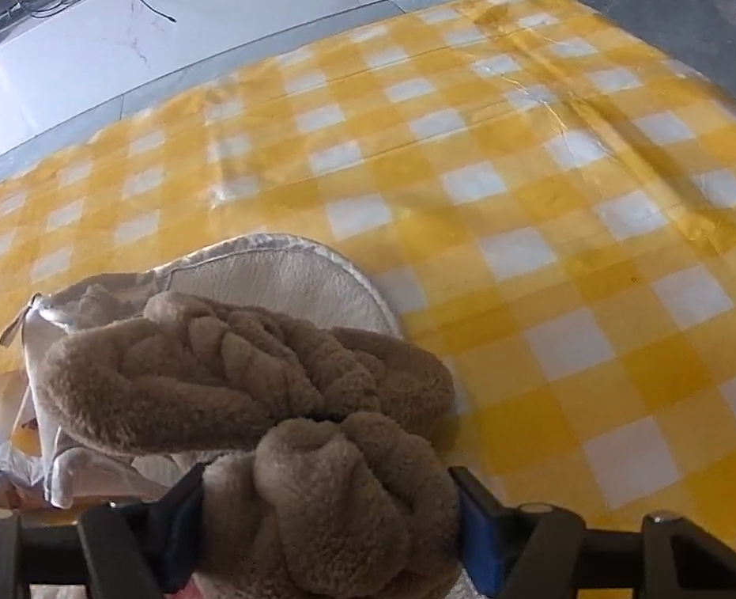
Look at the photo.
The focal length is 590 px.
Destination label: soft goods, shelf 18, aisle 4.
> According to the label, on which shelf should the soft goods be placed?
The soft goods should be placed on shelf 18.
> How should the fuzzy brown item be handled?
Grip it gently but securely.
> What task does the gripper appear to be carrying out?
The gripper appears to be picking up or placing a soft, fuzzy brown item by a pale fabric item.
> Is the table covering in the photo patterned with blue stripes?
No, it is not.
> How far is the spot at (239, 382) from where the picture was taken? I need it in inches.
Around 4.9 inches
> Of pixel (73, 356) and the yellow-checked tablecloth at (619, 248), which is a longer way from the camera?
The yellow-checked tablecloth at (619, 248)
